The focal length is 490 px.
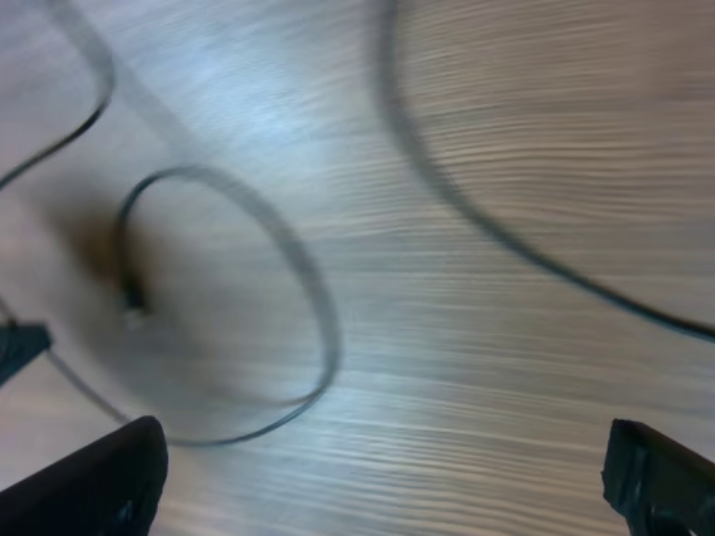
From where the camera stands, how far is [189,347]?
1.127 feet

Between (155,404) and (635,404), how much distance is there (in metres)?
0.333

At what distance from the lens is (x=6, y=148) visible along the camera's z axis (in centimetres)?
35.4

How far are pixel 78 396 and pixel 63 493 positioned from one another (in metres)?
0.412

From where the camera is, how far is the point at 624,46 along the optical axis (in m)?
0.180

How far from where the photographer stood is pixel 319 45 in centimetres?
23.3

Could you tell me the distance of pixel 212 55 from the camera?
26.0 centimetres

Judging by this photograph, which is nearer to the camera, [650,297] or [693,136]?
[693,136]

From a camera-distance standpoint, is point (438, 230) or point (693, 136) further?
point (438, 230)

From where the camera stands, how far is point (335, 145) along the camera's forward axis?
0.246 metres

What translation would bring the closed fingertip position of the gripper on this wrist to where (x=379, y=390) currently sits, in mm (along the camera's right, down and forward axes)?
(6, 38, 191)

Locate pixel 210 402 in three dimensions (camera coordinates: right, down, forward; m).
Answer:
(-0.104, 0.097, 0.355)

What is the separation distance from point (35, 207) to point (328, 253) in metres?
0.239

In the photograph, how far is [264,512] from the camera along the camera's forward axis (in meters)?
0.373

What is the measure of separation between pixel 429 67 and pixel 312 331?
161mm

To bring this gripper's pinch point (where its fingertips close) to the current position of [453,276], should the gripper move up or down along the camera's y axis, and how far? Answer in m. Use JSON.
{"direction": "up", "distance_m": 0.030}

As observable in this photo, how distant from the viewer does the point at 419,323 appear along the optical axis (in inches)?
10.21

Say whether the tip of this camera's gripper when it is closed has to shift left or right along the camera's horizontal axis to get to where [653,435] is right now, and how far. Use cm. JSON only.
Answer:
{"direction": "right", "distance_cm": 4.5}

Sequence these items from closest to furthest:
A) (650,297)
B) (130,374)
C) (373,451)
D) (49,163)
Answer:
(650,297), (373,451), (49,163), (130,374)

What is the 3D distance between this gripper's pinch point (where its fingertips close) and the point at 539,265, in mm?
154

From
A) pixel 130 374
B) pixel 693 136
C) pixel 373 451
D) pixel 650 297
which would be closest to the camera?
pixel 693 136

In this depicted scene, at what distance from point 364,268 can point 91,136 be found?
0.198 m

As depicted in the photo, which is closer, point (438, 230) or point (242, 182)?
point (438, 230)

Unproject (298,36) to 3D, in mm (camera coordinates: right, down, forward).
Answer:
(-28, -112, 236)

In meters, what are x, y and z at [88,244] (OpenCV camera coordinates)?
(-0.188, -0.016, 0.353)

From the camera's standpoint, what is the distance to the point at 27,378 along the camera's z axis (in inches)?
17.68

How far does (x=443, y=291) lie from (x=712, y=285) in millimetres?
119
